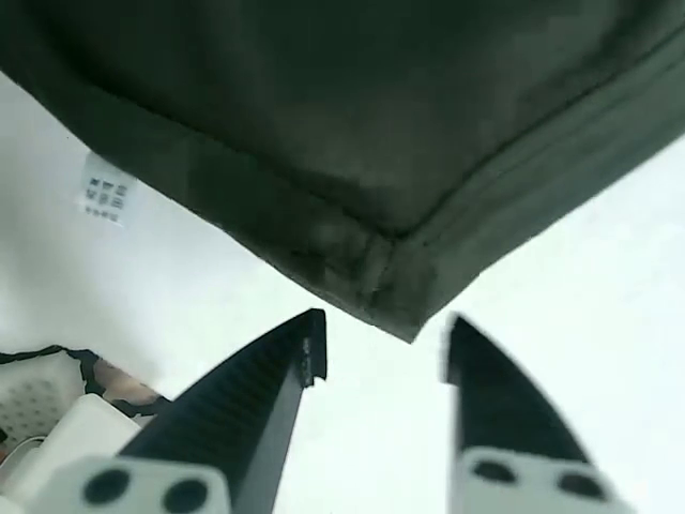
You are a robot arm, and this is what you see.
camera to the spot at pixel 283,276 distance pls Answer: 18.0cm
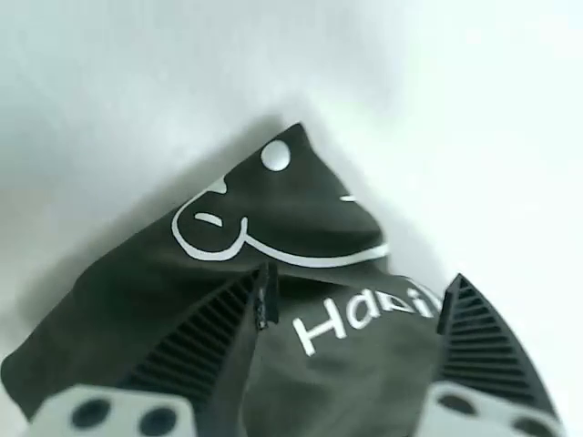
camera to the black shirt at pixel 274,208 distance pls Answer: 15.0cm
